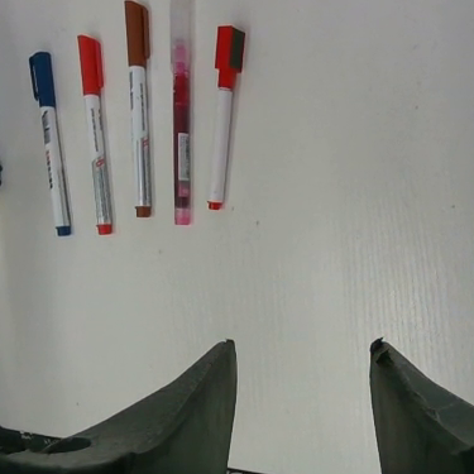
whats the distance gripper tips -> the red-capped located at (87, 44)
Roughly is fine.
Answer:
Approximately 12 inches.
Approach-axis distance from fingertips to the pen located at (39, 62), please. Roughly is fine.
Answer:
Approximately 11 inches.
